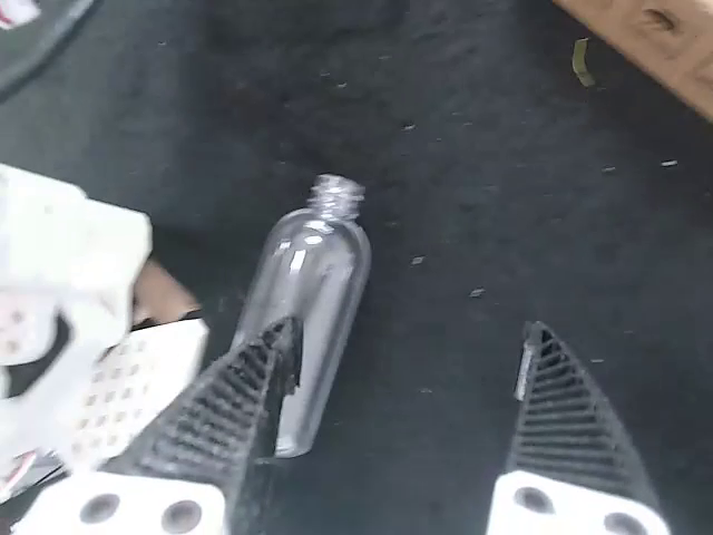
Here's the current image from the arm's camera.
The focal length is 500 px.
the box at pixel <657, 38> to the spot at <227, 242> dist ... 196 millimeters
the spot at <369, 56> to the spot at <386, 320> dist ... 117 millimeters
the spot at <612, 23> to the spot at <477, 389> dist ... 160 millimeters
the spot at <313, 501> to the spot at <488, 146> dist ... 171 millimeters
